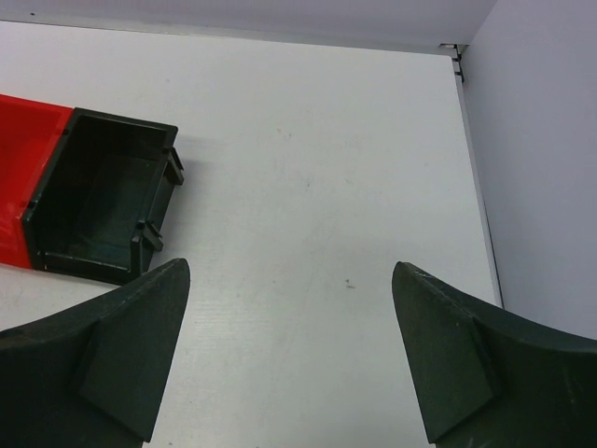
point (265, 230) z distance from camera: 46.0 centimeters
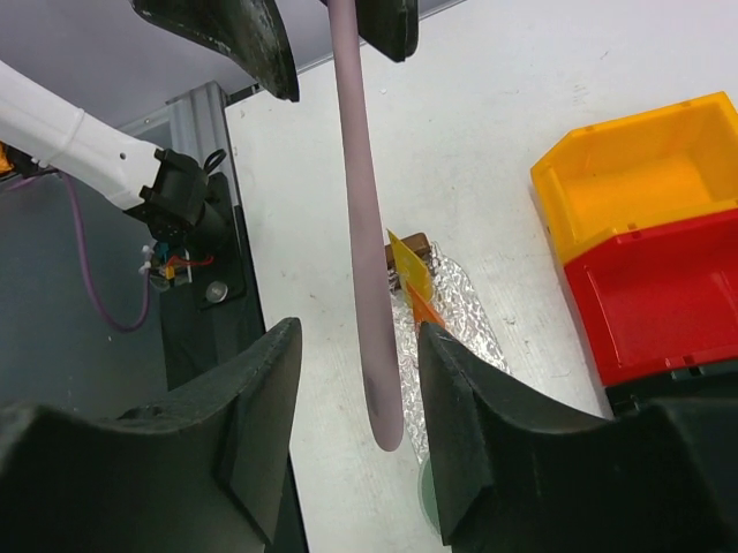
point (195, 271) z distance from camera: 60.0 centimeters
